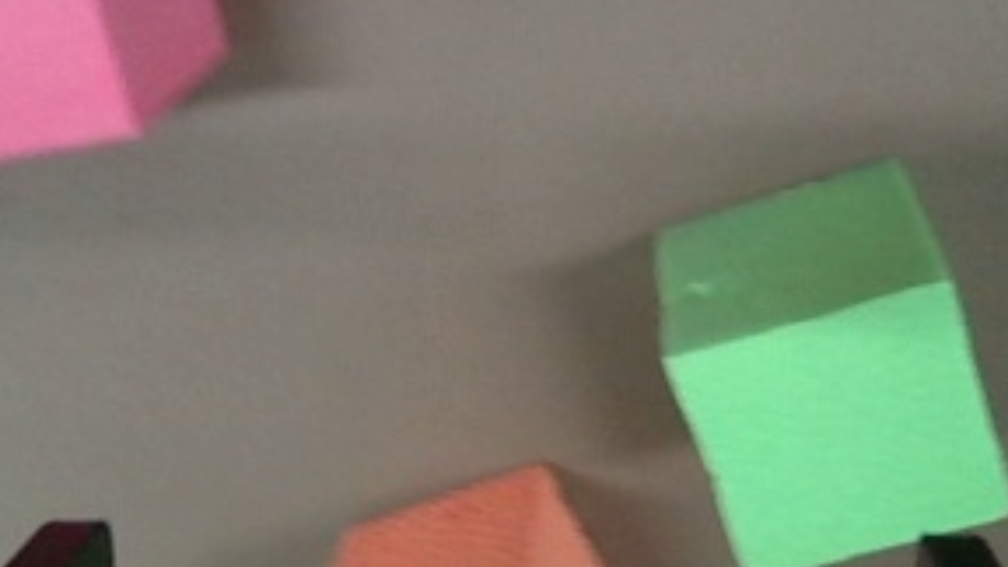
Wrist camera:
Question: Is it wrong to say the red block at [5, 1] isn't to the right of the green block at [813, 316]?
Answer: No

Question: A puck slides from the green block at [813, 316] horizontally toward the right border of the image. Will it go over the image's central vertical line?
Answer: No

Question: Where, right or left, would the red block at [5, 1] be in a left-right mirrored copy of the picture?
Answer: Right

